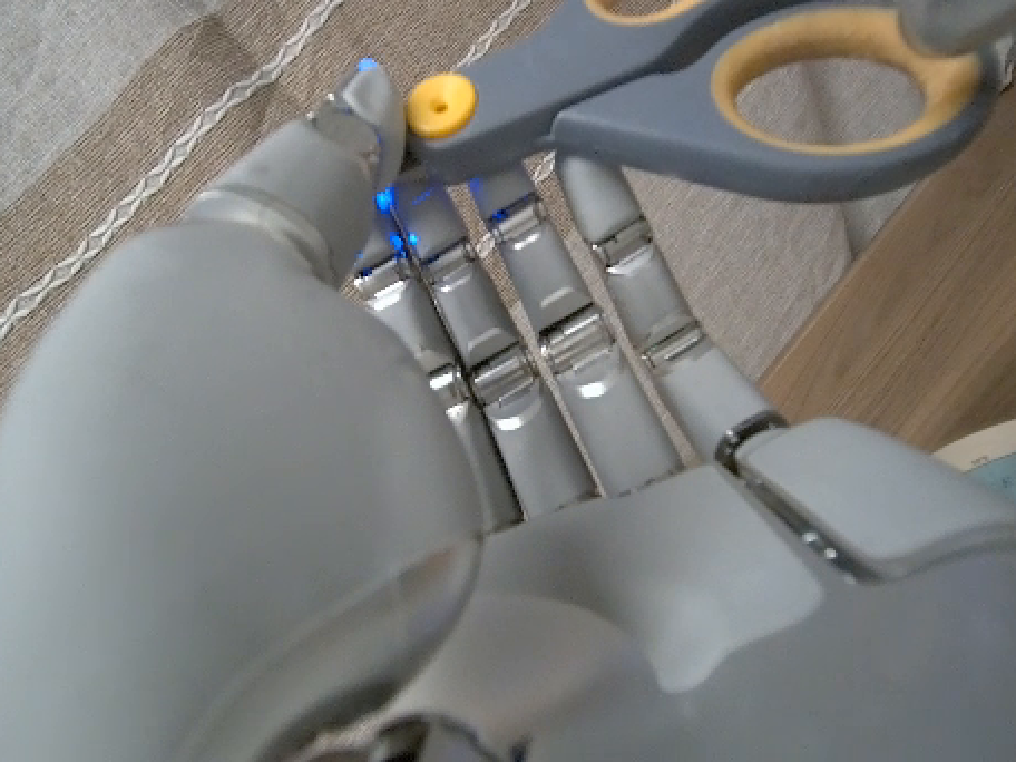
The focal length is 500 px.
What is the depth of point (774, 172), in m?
0.091
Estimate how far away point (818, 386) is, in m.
0.449
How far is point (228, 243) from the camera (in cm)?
6.3
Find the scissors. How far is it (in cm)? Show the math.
Location: (616, 85)
Edge pixels: (422, 81), (997, 81)
Apparent size = 997 − 422 = 575 px
Physical size ≈ 10.8 cm
Depth = focal length × physical size / apparent size = 500 × 10.8 / 575 = 9.4 cm
